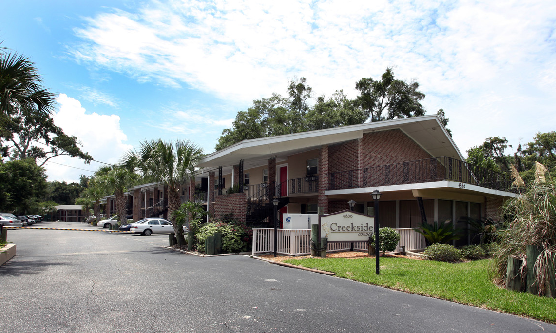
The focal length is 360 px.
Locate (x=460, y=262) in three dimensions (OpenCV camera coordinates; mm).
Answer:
(6076, 3191, 12002)

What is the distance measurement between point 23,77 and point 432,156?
1974 centimetres

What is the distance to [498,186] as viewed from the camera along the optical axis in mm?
17168

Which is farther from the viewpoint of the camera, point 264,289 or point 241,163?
point 241,163

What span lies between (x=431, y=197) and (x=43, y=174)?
54473mm

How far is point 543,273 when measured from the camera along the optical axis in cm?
676

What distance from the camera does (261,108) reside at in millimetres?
38916

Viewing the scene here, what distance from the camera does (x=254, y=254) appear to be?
511 inches

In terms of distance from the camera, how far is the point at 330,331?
16.0 feet

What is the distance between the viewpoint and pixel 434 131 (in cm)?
1826

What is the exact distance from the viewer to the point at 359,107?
120 feet

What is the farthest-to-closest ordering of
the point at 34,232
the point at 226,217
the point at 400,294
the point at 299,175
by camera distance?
the point at 34,232, the point at 299,175, the point at 226,217, the point at 400,294

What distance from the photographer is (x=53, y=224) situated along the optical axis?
51508mm

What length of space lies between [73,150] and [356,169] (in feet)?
168

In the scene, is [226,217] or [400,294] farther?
[226,217]

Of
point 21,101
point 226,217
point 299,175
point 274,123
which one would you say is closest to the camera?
point 21,101

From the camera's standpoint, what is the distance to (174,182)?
55.6ft

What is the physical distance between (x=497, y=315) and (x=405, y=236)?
316 inches

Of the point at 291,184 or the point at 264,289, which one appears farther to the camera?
the point at 291,184

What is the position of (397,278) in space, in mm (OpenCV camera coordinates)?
(2783, 2612, 8419)

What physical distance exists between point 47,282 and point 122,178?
2497 centimetres

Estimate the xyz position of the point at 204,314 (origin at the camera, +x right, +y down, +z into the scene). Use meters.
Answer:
(-1.12, 2.26, 5.52)

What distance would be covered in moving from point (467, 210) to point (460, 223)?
1161 mm
